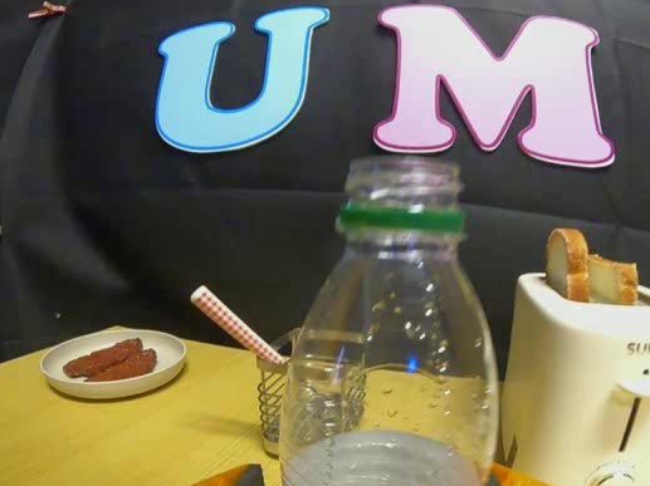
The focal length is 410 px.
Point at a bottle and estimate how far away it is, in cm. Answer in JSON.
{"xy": [386, 427], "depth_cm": 9.4}
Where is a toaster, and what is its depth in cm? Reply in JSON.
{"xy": [607, 389], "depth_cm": 20.7}
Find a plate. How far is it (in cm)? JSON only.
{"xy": [82, 384], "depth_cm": 37.2}
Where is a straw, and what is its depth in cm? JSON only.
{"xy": [236, 325], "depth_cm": 28.2}
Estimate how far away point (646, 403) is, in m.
0.202
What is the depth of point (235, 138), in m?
0.588
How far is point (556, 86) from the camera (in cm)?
46.9
